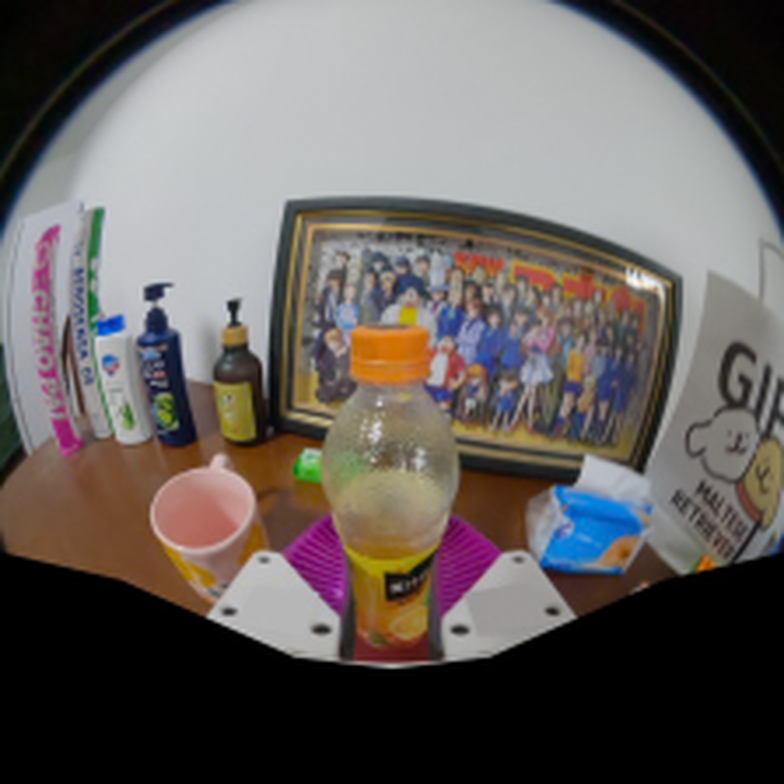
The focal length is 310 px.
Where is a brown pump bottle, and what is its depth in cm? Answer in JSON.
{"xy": [239, 379], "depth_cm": 37.2}
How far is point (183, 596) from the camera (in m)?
0.175
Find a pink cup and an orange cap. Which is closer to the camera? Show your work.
Pink cup: at (204, 530), depth ≈ 22.7 cm
Orange cap: at (390, 355), depth ≈ 8.6 cm
Compare the depths: 8.6 < 22.7
Answer: orange cap
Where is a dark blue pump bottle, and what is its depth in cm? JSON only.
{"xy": [166, 372], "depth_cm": 33.4}
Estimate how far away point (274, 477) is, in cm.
36.5
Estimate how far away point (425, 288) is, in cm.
38.5
